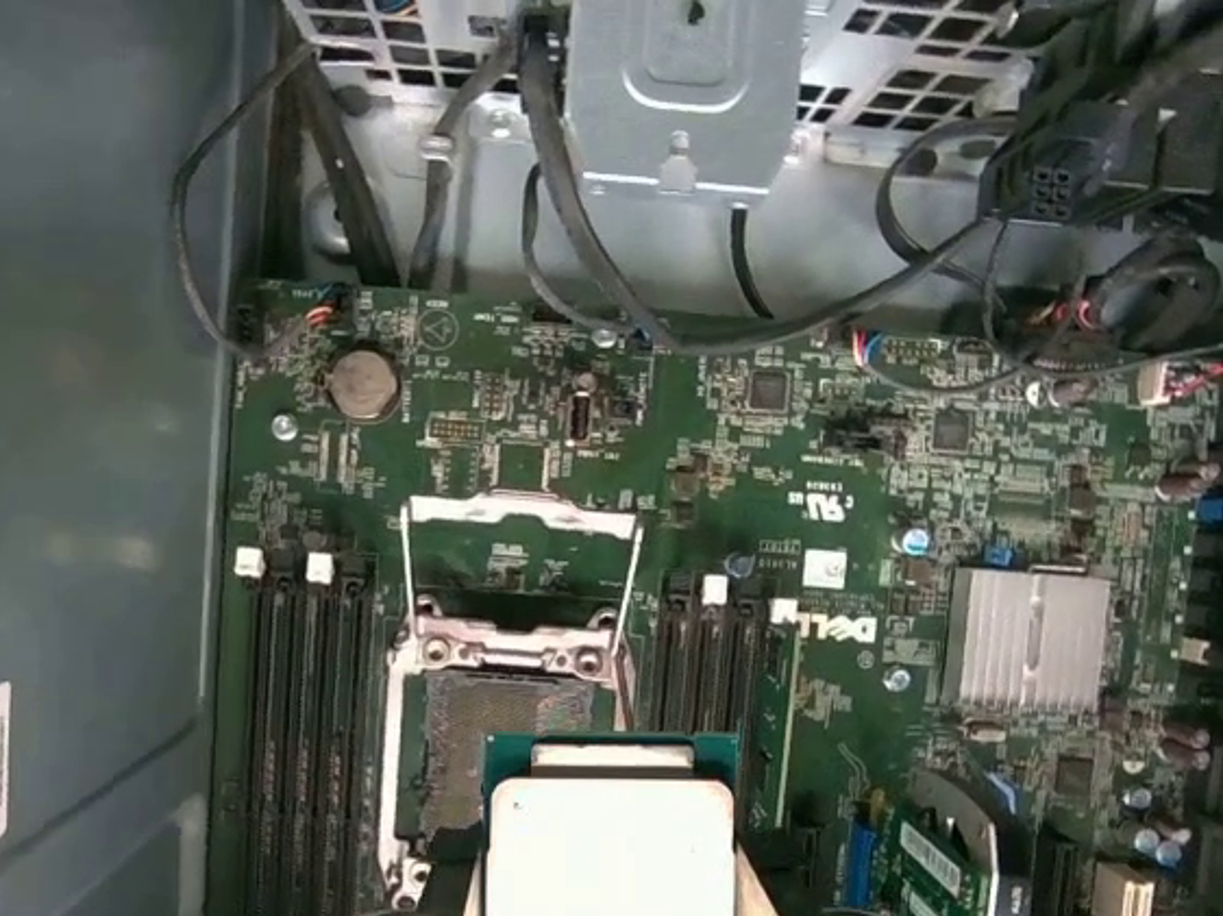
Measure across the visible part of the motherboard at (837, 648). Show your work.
Actual size ~ 30.5 cm
Edge pixels: (221, 612), (1179, 669)
Apparent size = sqrt((1179 - 221)**2 + (669 - 612)**2) = 960 px
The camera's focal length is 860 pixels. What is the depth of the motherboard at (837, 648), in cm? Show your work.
Distance from the camera = focal length * actual size / apparent size = 860 * 30.5 / 960 = 27.3 cm
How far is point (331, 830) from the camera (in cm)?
27.2
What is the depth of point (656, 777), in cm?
14.6
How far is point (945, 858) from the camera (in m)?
0.220
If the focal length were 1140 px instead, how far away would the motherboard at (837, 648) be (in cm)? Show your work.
Distance from the camera = focal length * actual size / apparent size = 1140 * 30.5 / 960 = 36.2 cm
